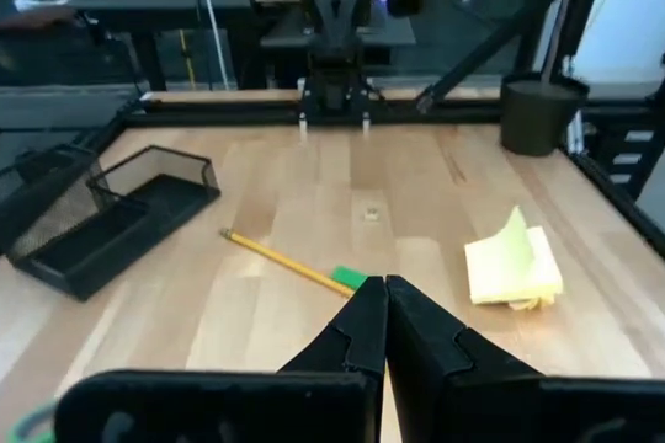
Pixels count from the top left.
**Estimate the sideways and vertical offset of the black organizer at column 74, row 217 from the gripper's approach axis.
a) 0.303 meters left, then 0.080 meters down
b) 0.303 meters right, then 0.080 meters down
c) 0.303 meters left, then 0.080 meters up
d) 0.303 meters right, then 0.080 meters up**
a

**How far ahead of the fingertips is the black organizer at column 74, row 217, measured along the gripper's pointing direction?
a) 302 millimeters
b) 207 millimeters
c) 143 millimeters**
a

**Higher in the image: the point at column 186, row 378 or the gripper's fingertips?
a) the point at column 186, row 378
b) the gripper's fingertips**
b

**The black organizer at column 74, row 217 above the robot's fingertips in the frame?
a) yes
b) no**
a

